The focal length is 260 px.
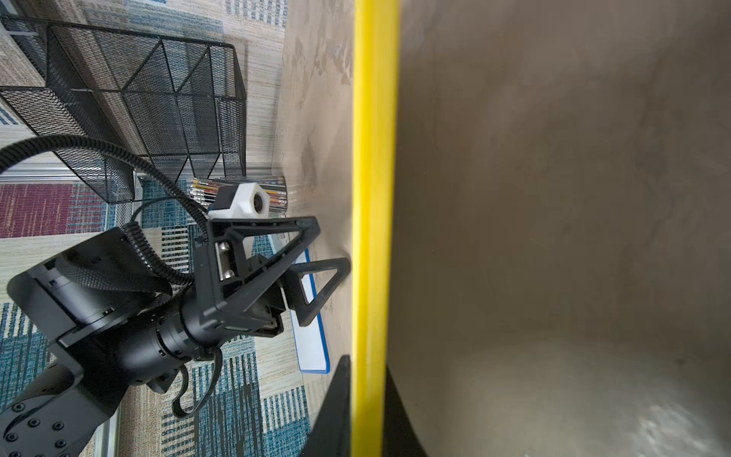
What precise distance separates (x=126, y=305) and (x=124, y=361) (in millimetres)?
45

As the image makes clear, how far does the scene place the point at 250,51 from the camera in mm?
535

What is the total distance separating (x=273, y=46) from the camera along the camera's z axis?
535 mm

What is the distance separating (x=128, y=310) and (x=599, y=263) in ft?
0.984

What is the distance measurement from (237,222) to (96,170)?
53.0cm

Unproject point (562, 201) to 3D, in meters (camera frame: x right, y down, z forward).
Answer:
(0.077, -0.009, 0.098)

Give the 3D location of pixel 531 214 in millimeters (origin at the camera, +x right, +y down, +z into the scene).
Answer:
(72, -5, 108)

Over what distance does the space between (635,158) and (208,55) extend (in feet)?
2.054

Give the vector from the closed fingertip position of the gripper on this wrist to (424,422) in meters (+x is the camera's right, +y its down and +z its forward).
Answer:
(0.046, 0.086, 0.095)

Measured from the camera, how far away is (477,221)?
13.3 cm

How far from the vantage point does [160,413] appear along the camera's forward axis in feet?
1.920

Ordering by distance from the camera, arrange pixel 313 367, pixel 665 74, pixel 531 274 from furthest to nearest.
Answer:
pixel 313 367 > pixel 531 274 > pixel 665 74

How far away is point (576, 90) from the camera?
9.1 cm

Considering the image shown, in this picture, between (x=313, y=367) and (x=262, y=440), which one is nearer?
(x=313, y=367)

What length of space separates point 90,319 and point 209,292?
10.2 centimetres

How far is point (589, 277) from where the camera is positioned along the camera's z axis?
9.2 cm

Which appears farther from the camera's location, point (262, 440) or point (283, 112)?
point (262, 440)

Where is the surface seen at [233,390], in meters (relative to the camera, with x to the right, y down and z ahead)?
(-0.325, 0.390, 0.649)

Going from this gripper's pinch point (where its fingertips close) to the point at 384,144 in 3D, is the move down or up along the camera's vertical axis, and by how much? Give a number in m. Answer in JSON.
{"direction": "up", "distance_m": 0.065}

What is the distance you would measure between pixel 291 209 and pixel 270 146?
32.2cm

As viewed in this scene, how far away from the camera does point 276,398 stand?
676 mm

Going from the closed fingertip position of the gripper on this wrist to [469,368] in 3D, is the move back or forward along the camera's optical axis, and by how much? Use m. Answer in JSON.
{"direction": "forward", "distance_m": 0.052}

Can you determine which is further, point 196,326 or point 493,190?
point 196,326

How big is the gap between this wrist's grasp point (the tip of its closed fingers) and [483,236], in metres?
0.084

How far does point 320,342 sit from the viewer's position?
1.432 ft

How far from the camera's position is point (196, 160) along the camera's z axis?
0.738 m

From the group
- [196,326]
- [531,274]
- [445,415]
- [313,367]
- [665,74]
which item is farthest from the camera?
[313,367]
